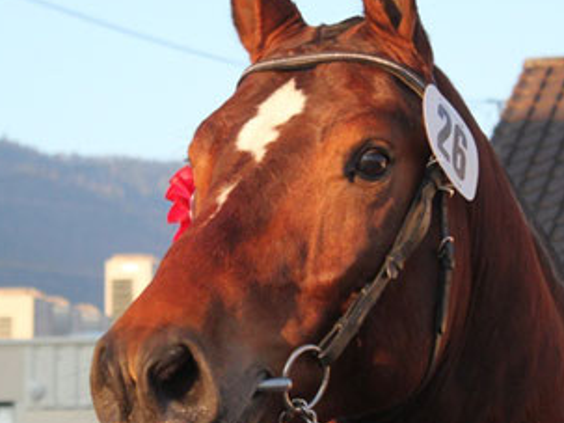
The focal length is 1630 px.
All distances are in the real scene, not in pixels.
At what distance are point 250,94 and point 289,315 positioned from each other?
47cm

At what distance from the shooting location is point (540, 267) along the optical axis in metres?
3.09

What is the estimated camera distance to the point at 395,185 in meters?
2.71

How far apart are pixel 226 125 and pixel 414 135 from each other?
1.05ft

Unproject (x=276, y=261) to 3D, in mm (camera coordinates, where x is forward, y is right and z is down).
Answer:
(2567, -9, 79)

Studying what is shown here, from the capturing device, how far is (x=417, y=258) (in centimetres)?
272

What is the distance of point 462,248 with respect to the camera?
2.82 meters

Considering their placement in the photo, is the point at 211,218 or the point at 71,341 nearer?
the point at 211,218

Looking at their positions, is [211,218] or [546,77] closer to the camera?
[211,218]

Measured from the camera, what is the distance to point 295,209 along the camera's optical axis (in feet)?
8.61

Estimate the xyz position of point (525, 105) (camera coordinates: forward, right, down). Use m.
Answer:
(18.62, 2.76, -1.20)

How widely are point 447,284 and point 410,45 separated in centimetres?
44

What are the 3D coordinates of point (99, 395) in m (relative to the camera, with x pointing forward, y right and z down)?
(2.35, -0.26, 0.27)

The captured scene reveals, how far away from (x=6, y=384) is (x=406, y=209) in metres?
25.1

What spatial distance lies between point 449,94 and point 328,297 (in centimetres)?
57

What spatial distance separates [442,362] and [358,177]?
0.36 metres

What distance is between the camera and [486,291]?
288cm

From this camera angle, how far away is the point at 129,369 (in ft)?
7.62

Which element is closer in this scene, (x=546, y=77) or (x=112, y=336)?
(x=112, y=336)

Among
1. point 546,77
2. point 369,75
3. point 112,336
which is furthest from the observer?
point 546,77

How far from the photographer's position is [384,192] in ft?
8.83

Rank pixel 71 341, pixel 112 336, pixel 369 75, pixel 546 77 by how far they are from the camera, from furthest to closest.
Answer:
pixel 71 341 > pixel 546 77 > pixel 369 75 > pixel 112 336

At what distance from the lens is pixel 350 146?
8.77ft
